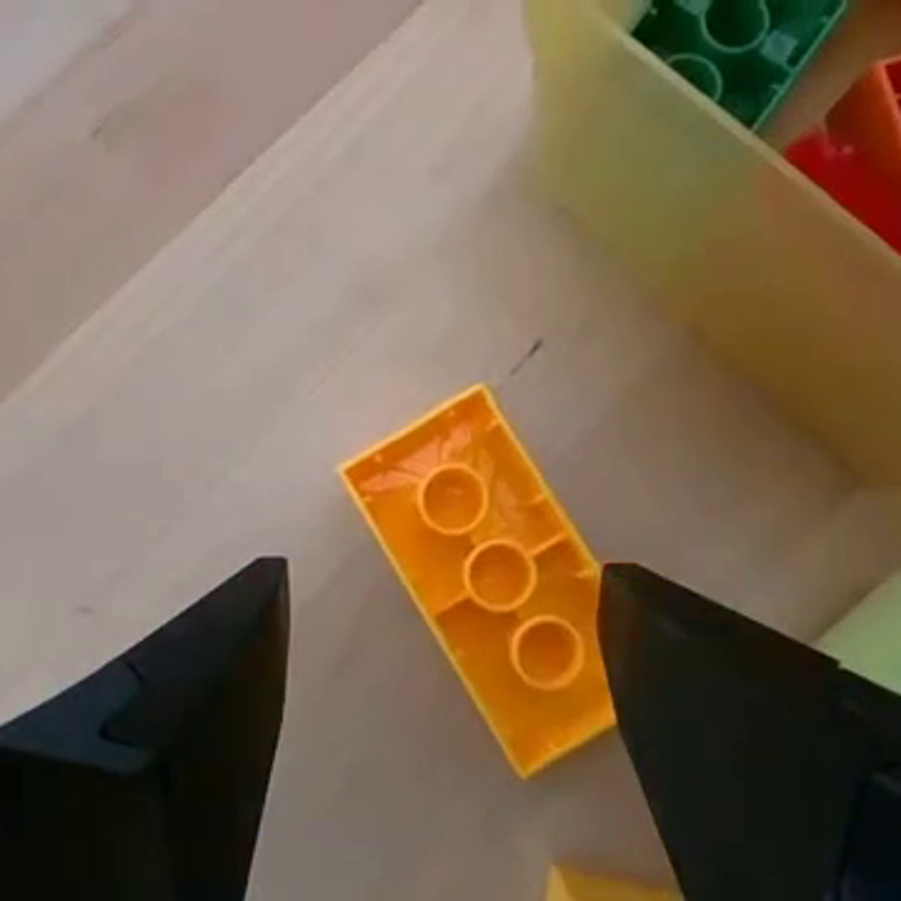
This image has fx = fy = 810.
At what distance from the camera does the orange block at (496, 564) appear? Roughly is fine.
15 cm or so.
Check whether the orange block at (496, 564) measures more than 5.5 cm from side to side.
Nope
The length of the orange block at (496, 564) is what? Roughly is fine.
Estimated 6 cm.
